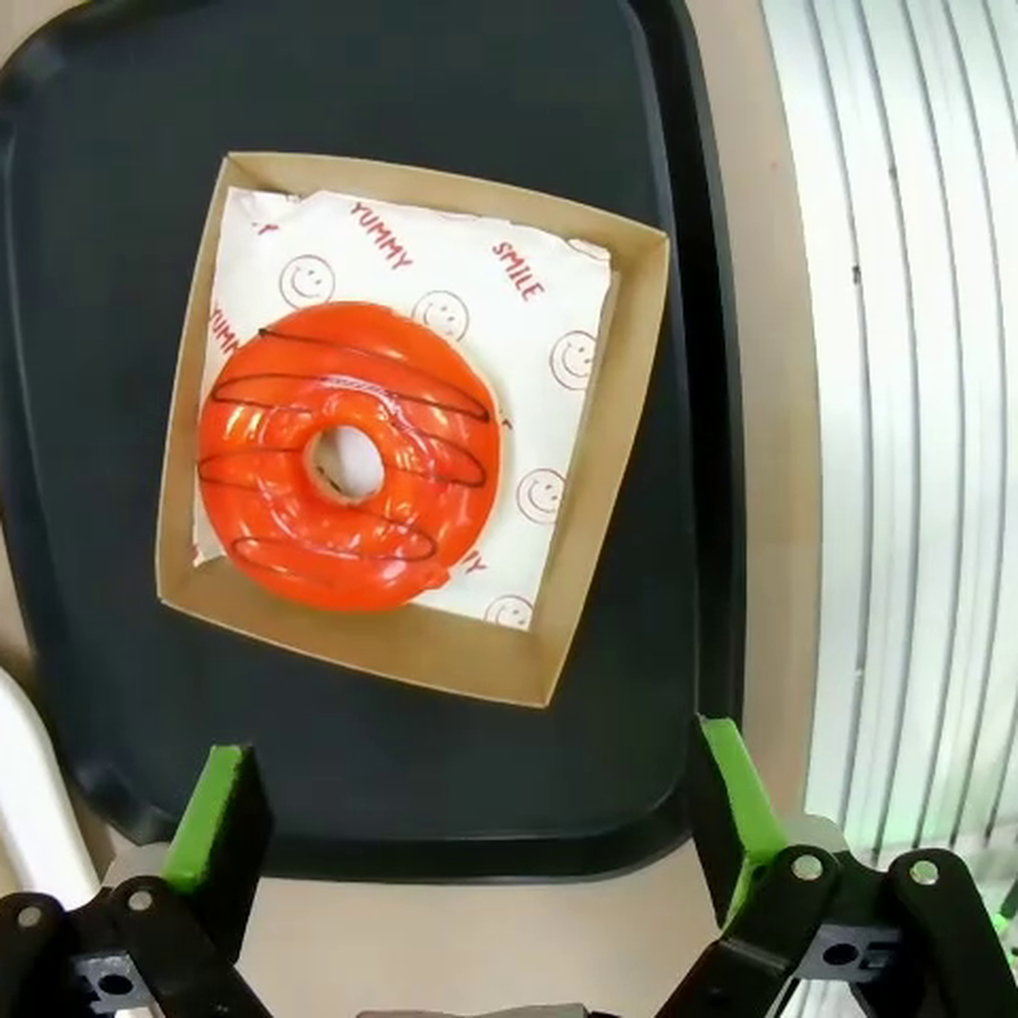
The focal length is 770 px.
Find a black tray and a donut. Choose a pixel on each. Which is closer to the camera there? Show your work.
Black tray: at (109, 121), depth ≈ 24.1 cm
Donut: at (336, 365), depth ≈ 21.1 cm
Compare the depths: 21.1 < 24.1
Closer: donut
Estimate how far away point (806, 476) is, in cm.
22.8
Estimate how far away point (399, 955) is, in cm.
30.0
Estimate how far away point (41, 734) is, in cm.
28.4
